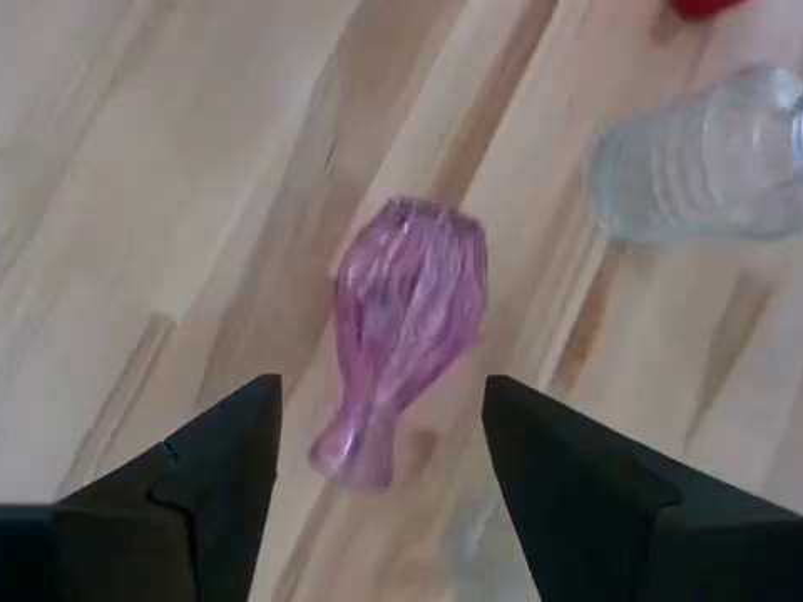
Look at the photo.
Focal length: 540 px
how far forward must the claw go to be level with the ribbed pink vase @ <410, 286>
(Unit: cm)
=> Looks like 8.8cm.
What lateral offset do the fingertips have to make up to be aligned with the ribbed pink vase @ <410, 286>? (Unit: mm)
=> It's 14mm right.
